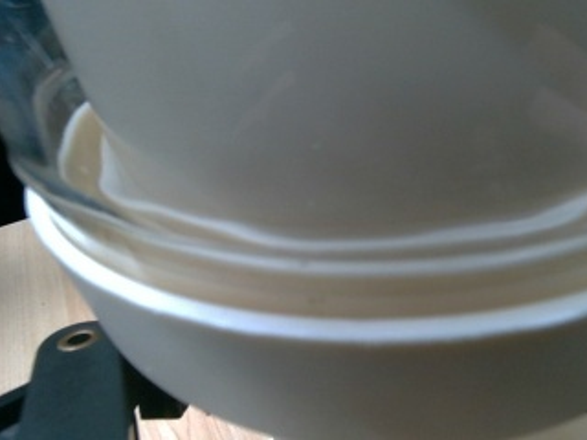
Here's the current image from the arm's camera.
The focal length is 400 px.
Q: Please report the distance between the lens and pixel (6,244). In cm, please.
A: About 38.3 cm.
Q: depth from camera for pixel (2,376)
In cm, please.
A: About 26.1 cm.
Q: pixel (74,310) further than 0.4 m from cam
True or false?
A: False.
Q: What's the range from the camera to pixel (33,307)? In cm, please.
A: About 31.0 cm.
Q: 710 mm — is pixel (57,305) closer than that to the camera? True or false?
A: True.
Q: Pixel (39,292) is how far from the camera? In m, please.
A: About 0.323 m.
